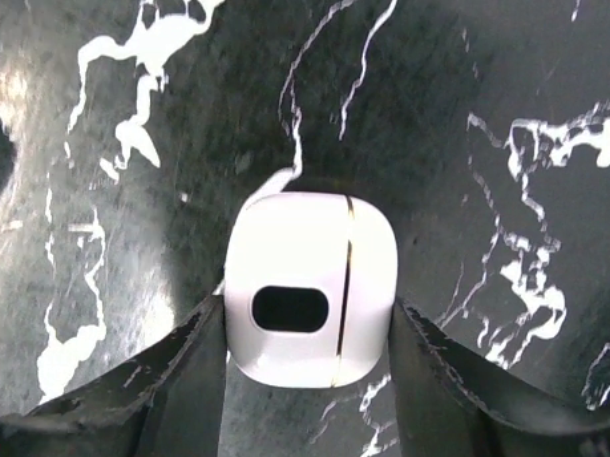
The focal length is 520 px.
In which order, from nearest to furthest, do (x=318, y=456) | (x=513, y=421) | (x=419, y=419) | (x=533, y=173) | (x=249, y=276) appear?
(x=513, y=421) → (x=419, y=419) → (x=249, y=276) → (x=533, y=173) → (x=318, y=456)

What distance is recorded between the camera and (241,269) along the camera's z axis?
127 millimetres

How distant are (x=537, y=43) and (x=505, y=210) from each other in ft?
0.15

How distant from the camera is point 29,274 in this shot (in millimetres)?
146

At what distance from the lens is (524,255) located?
0.514ft

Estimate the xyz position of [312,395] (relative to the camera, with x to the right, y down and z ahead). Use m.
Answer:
(0.003, 0.053, 0.165)

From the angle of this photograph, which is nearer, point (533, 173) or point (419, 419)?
point (419, 419)

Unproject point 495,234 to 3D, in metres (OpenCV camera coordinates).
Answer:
(0.057, 0.002, 0.154)

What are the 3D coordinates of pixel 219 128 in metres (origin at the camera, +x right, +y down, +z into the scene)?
(-0.022, -0.026, 0.138)

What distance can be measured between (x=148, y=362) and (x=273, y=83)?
7.7cm

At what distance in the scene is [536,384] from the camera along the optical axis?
0.17 metres

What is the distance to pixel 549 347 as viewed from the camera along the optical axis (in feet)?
0.55

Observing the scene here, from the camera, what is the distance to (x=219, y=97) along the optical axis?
136 mm

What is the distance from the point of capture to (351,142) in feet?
0.47

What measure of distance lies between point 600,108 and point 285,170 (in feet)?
0.30

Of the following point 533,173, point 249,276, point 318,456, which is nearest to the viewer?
point 249,276

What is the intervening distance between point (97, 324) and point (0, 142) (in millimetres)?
56

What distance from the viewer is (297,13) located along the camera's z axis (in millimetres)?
132

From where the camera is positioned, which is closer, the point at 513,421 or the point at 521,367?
the point at 513,421

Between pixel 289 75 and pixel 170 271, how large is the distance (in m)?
0.06

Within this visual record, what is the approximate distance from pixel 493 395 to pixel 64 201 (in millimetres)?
117

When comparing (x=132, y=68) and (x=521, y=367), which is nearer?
(x=132, y=68)

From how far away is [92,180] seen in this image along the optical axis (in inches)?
5.49
